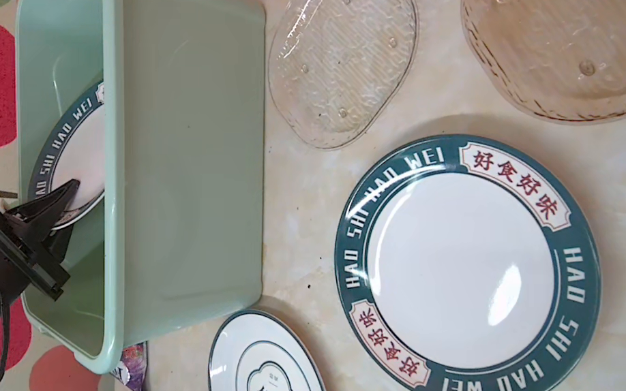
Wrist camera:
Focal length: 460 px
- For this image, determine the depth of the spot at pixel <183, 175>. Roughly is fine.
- 39cm.
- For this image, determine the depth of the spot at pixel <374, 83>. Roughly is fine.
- 41cm.
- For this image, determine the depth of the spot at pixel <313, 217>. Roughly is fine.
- 45cm.
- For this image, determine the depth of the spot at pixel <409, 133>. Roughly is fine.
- 39cm.
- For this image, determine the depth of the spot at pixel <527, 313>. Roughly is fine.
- 34cm.
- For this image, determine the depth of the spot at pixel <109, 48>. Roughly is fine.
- 33cm.
